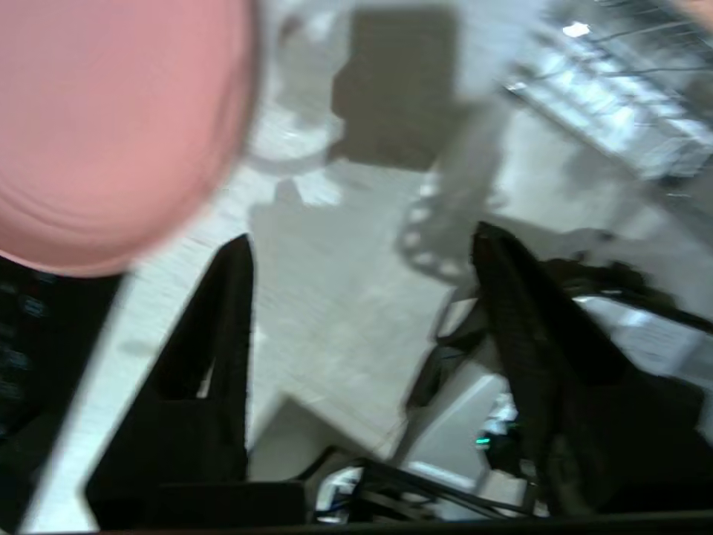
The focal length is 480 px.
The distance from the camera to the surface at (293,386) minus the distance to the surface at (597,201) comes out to 0.35 m.
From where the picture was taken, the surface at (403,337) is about 1.21 m away.
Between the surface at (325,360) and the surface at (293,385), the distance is 0.13 m.
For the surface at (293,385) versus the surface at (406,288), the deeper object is the surface at (293,385).
